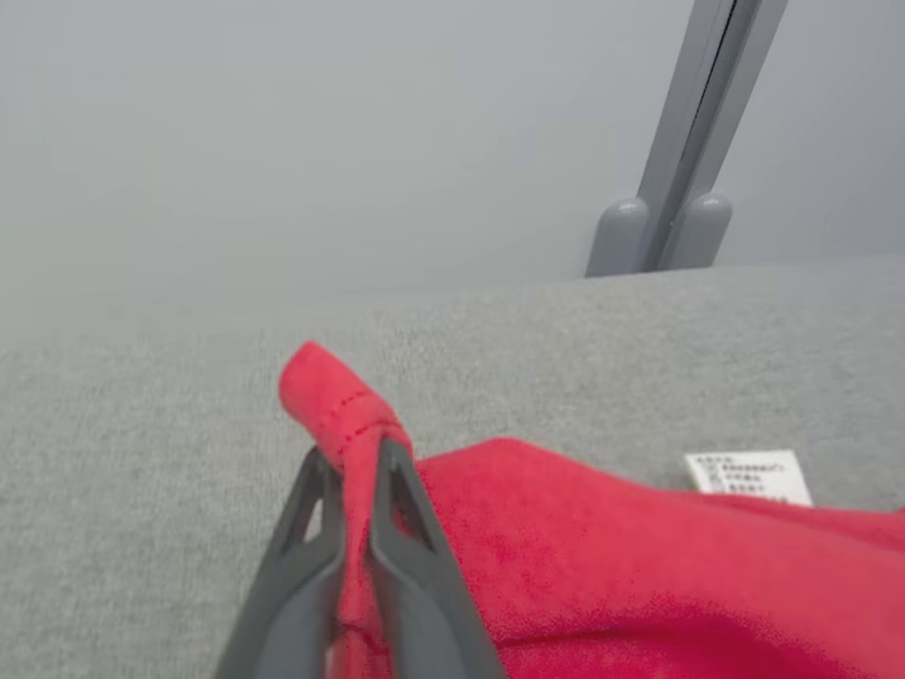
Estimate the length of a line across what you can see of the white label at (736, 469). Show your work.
True size ~ 2.7 cm
Edge pixels: (687, 463), (802, 478)
Size in pixels = sqrt((802 - 687)**2 + (478 - 463)**2) = 116 px
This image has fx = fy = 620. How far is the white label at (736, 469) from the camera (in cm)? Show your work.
Depth = focal length * true size / size in pixels = 620 * 2.7 / 116 = 14.4 cm
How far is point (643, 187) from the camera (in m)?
0.50
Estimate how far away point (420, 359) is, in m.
0.21
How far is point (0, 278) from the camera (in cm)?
51.6
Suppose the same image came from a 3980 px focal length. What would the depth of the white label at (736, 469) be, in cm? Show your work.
Depth = focal length * true size / size in pixels = 3980 * 2.7 / 116 = 92.6 cm
